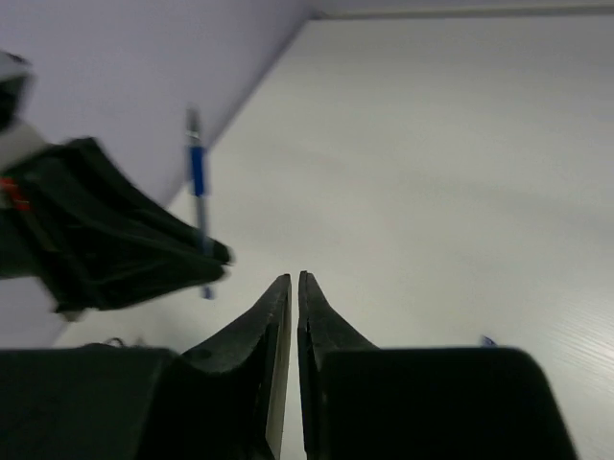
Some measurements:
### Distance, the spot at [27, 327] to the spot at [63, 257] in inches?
21.7

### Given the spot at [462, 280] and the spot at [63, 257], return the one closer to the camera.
spot at [63, 257]

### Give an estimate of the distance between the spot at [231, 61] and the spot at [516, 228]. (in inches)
23.5

